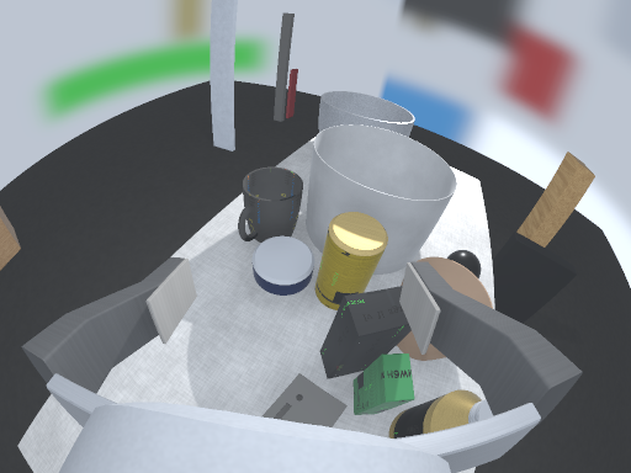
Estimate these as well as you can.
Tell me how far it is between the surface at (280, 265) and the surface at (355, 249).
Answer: Around 12.1 cm.
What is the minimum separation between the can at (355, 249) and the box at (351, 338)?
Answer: Around 4.8 cm.
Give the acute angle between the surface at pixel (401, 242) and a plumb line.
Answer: Around 2 degrees.
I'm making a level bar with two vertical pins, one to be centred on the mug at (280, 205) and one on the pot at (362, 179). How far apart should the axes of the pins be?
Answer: Around 16.4 cm.
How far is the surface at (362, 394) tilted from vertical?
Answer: Around 0 degrees.
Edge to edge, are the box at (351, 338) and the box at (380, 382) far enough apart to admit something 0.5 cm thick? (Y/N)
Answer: Y.
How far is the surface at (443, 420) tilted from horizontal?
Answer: Around 53 degrees.
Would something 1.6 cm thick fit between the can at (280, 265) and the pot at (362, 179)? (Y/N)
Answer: Y.
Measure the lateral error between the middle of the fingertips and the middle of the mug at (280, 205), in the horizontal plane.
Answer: Around 24.9 cm.
